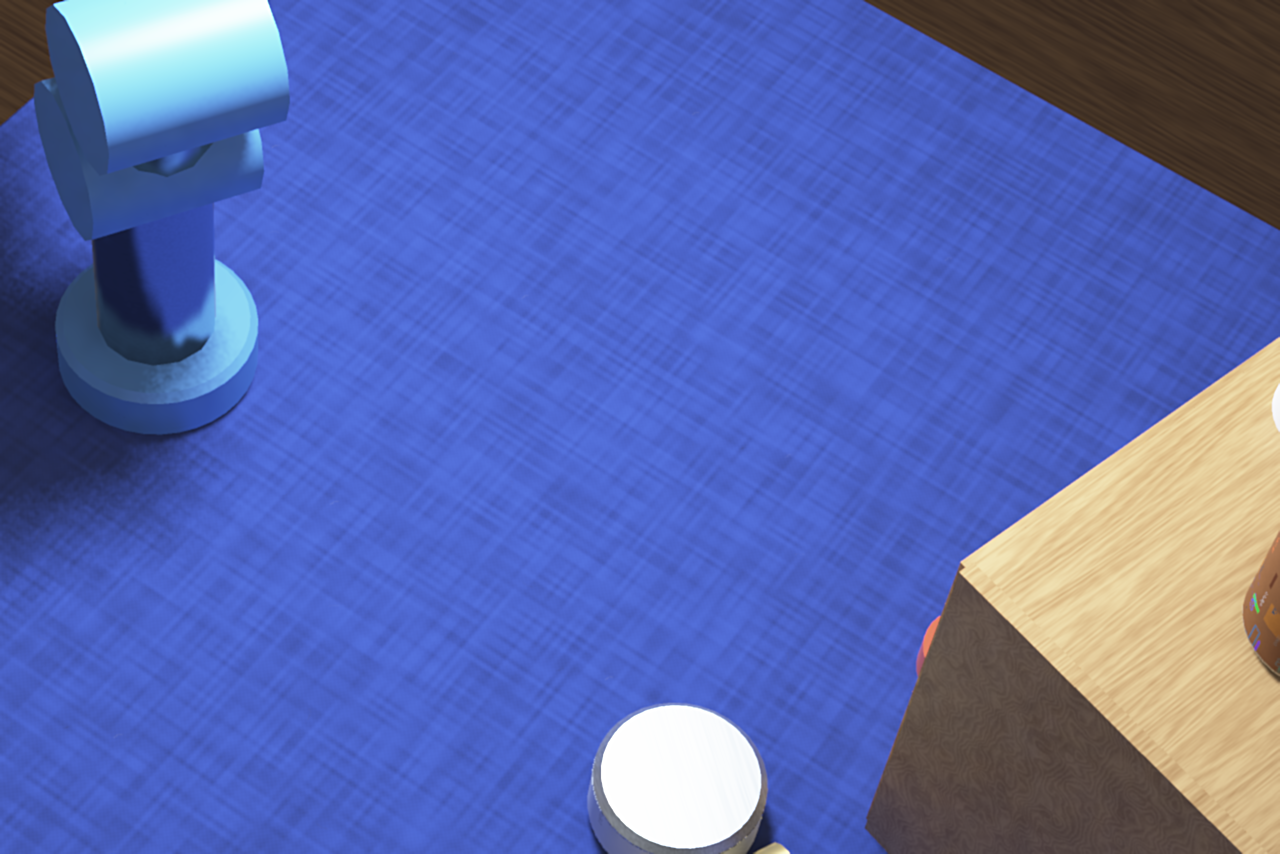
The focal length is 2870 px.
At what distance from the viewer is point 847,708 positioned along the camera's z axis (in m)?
1.45

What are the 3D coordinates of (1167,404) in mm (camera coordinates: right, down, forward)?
(292, -12, 1585)

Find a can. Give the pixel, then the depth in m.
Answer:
(677, 784), 1.374 m

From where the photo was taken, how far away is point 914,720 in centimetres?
131.7

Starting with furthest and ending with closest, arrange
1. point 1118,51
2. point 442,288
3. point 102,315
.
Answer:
point 1118,51, point 442,288, point 102,315

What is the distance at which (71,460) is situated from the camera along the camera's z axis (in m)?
1.49

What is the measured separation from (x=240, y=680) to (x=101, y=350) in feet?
0.64

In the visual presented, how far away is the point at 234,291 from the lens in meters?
1.52

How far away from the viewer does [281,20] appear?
1.68m

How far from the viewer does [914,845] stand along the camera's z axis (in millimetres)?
1378

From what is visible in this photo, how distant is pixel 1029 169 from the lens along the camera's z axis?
1675mm

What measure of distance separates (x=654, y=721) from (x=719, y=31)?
1.633 ft

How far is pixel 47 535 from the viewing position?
145.7 cm

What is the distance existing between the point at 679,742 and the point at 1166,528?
0.28 metres

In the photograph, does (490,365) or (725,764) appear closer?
(725,764)

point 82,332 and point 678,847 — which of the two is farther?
point 82,332

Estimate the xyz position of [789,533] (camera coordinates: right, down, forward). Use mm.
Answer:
(79, 56, 1508)

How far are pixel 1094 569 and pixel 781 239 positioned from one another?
1.453 ft
